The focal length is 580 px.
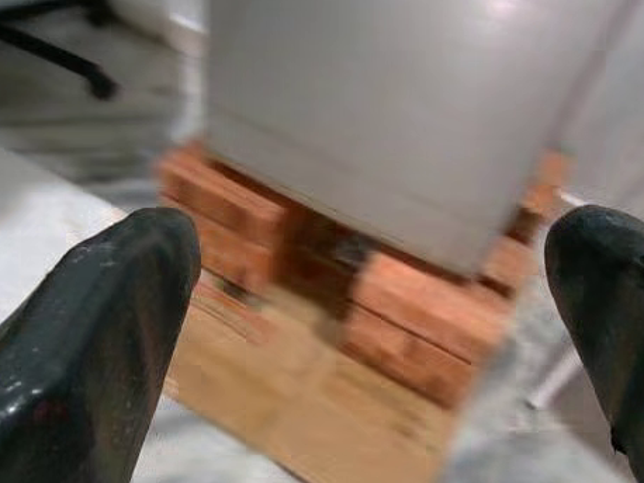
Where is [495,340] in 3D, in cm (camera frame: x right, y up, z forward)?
(23.2, -13.2, 76.9)

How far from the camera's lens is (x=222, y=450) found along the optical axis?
2.655 ft

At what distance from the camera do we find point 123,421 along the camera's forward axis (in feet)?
0.247

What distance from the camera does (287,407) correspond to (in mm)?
858

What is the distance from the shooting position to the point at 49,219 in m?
1.012

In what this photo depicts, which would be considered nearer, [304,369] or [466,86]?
[466,86]

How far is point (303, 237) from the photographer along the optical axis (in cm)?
99.9

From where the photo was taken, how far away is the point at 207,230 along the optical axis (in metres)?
0.914

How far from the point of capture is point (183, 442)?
2.646ft

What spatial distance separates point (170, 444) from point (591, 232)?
2.644 feet

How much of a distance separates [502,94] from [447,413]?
20.40 inches

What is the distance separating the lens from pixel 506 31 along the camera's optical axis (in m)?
0.535

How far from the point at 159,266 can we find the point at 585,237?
0.214ft

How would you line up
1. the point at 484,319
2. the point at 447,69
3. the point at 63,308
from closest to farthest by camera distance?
the point at 63,308 → the point at 447,69 → the point at 484,319

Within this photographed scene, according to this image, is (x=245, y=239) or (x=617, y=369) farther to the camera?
(x=245, y=239)

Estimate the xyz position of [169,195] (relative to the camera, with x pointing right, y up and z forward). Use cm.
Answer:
(-23.9, 7.2, 90.5)

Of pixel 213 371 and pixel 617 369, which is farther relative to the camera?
pixel 213 371

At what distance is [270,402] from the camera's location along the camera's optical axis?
0.860 m

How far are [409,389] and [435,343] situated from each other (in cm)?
13.0

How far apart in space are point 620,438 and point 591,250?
0.027 meters

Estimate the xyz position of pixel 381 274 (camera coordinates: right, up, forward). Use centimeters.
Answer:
(8.3, -4.6, 80.4)

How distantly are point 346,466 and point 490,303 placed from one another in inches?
11.93

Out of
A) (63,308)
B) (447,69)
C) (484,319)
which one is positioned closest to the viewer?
(63,308)
